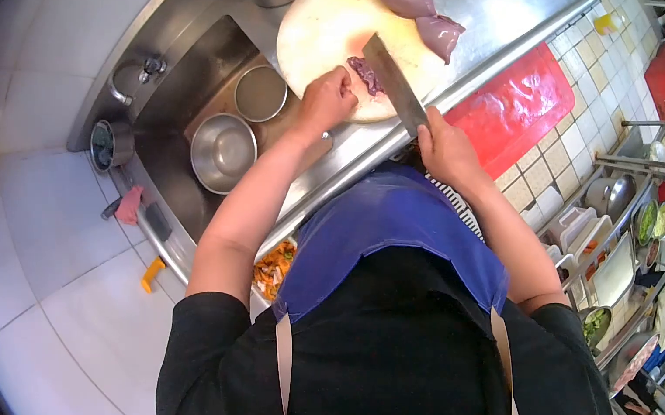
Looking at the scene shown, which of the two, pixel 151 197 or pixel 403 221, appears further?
pixel 151 197

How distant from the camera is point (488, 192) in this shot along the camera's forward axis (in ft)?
1.135

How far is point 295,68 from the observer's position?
1.663ft

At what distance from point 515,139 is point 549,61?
1.287 feet

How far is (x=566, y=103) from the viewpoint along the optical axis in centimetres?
72.6

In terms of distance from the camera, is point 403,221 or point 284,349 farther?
point 403,221

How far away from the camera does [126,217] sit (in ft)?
2.151

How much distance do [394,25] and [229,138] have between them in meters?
0.736

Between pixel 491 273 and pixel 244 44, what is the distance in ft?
3.271

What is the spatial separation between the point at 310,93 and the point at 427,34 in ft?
0.929

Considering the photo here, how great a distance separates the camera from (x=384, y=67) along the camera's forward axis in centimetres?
41.3

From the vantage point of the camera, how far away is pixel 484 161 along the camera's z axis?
32.05 inches

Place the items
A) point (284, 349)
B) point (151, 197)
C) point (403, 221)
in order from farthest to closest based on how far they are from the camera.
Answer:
1. point (151, 197)
2. point (403, 221)
3. point (284, 349)

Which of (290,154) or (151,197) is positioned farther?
(151,197)

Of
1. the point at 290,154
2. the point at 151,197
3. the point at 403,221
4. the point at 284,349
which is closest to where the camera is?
the point at 284,349

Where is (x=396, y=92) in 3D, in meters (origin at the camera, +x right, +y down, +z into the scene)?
(0.109, -0.200, 0.432)

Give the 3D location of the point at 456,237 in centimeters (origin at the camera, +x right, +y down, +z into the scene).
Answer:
(14.2, 3.6, 28.6)

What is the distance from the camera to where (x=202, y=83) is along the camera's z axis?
2.882 feet

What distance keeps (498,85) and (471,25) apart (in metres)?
0.342

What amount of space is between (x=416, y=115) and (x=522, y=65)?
723 millimetres

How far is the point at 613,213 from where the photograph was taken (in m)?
0.890

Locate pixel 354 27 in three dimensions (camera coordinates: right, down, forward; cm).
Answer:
(3.7, -38.1, 48.0)

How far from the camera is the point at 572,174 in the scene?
1245 mm
